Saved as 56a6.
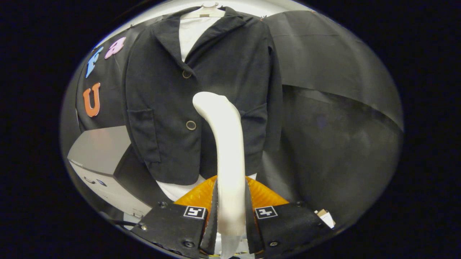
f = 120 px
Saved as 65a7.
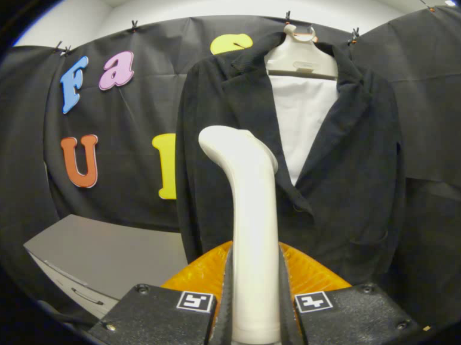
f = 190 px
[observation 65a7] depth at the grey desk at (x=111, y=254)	369 mm
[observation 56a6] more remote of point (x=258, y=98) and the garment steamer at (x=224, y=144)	point (x=258, y=98)
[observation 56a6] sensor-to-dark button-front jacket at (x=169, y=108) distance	194 mm
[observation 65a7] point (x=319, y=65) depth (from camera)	253 mm
